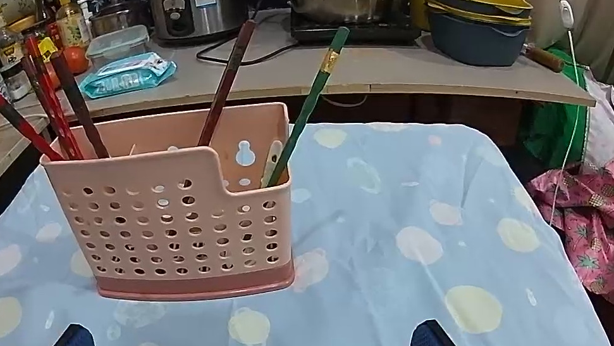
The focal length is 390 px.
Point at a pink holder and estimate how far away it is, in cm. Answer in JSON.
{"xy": [168, 220], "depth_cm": 28.8}
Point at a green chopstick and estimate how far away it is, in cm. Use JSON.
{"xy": [330, 60], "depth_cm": 26.9}
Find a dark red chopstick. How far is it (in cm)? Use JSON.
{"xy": [14, 117], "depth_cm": 22.2}
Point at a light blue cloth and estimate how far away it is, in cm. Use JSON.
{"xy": [414, 223], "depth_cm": 37.0}
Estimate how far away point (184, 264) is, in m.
0.314
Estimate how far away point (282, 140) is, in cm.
30.4
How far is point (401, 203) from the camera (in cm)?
39.6
